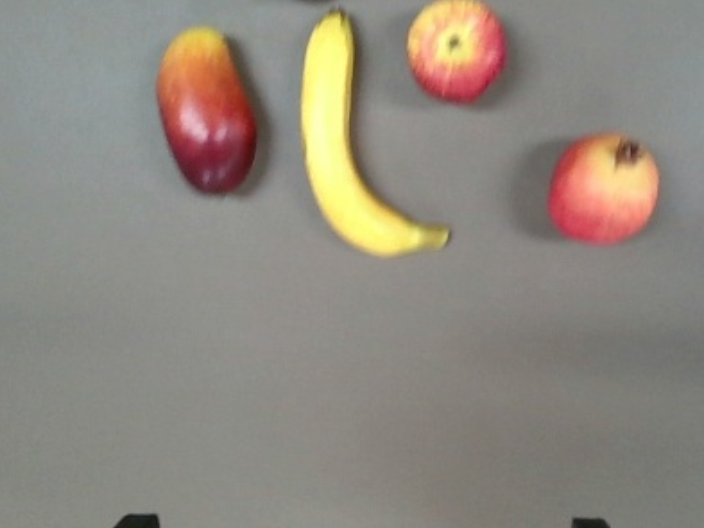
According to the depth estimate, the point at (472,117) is 538 millimeters from the camera.
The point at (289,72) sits 553 millimeters from the camera.
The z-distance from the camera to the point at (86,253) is 601 millimeters.
